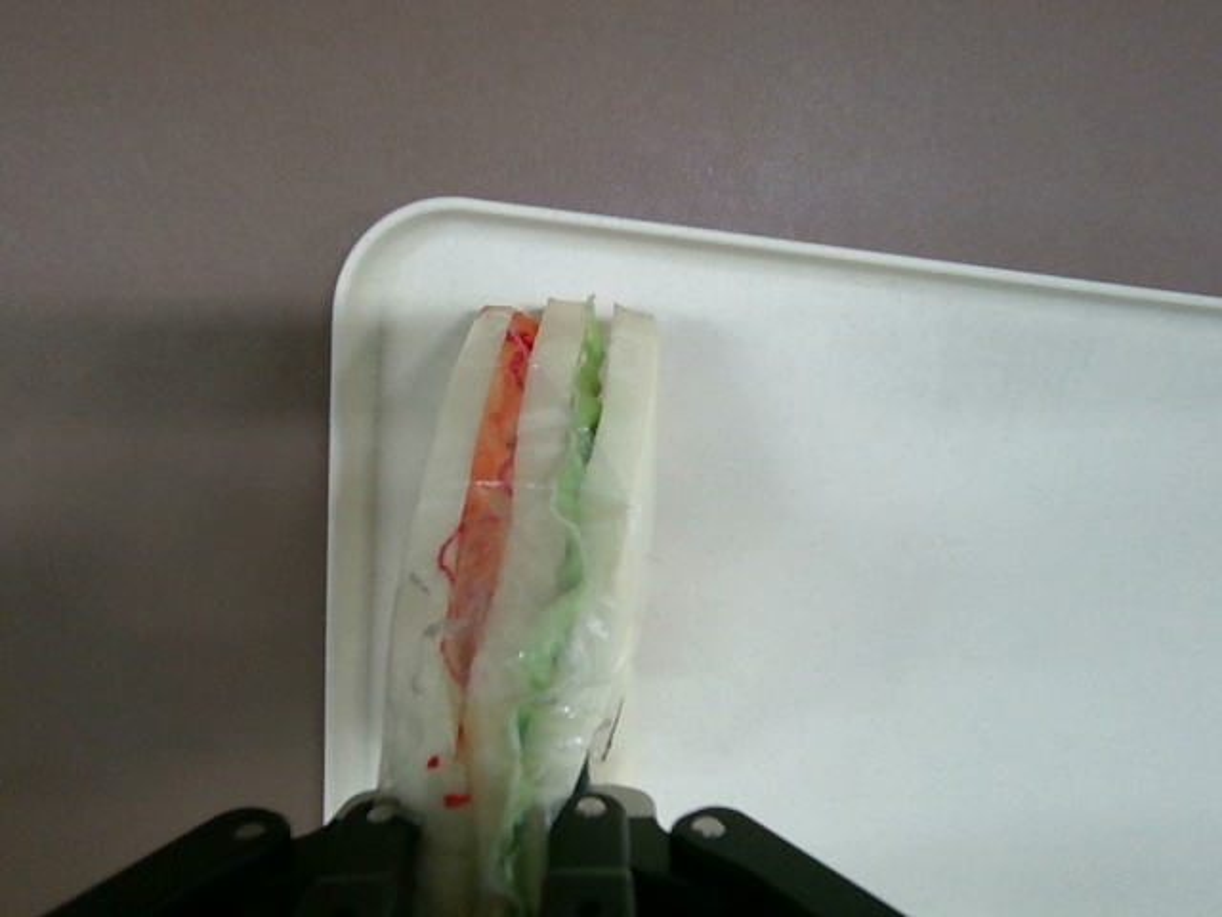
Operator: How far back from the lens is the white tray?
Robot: The camera sees the white tray at a depth of 10.3 in.
